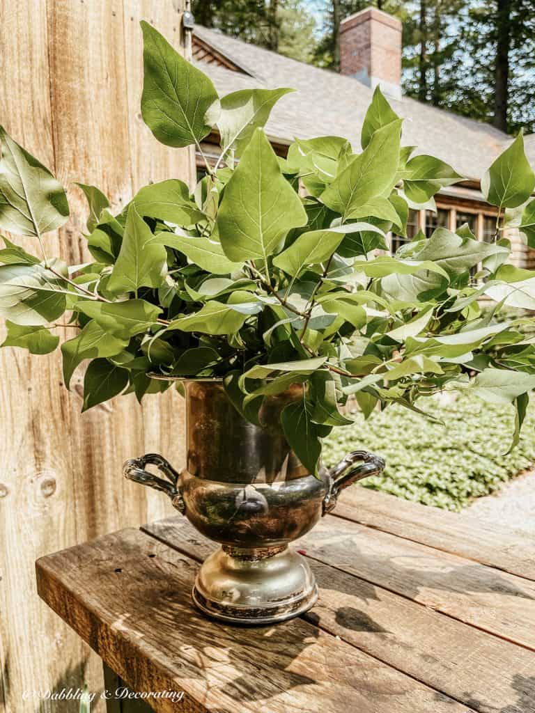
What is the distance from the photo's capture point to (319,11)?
19047 mm

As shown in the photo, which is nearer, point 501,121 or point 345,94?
point 345,94

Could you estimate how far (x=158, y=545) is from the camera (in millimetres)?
1144

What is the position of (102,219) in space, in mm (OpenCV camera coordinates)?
(-201, -166, 707)

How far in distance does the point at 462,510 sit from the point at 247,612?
315cm

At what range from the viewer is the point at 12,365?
1.23m

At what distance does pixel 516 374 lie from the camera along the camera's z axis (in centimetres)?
60

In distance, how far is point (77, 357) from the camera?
700 mm

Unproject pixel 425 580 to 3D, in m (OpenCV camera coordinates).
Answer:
(0.26, 0.37, 0.97)

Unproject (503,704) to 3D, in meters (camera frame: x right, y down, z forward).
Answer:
(0.27, 0.40, 0.66)

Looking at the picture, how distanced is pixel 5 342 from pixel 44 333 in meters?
0.05

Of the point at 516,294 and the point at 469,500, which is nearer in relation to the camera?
the point at 516,294

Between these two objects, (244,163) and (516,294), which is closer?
(244,163)

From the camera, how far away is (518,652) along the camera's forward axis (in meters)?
0.77

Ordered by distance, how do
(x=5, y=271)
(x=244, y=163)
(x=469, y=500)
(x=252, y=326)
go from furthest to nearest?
(x=469, y=500)
(x=252, y=326)
(x=5, y=271)
(x=244, y=163)

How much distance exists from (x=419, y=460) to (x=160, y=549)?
11.3ft

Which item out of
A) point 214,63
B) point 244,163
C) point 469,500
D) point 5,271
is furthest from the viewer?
point 214,63

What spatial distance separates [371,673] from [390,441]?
4.10 metres

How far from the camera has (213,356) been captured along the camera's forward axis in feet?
2.27

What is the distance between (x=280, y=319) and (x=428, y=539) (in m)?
0.73

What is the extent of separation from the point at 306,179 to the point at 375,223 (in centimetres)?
10

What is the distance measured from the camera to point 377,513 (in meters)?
1.28

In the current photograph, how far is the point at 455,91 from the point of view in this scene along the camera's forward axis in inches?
715
